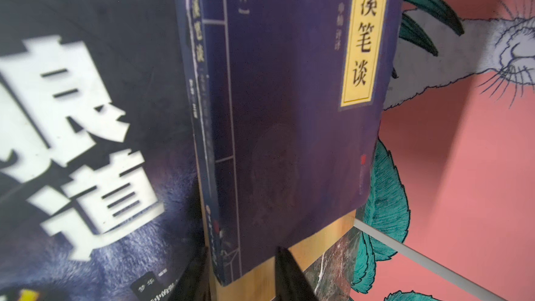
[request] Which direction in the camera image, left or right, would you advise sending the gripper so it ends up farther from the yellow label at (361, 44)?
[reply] left
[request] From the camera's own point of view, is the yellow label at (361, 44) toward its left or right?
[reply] right
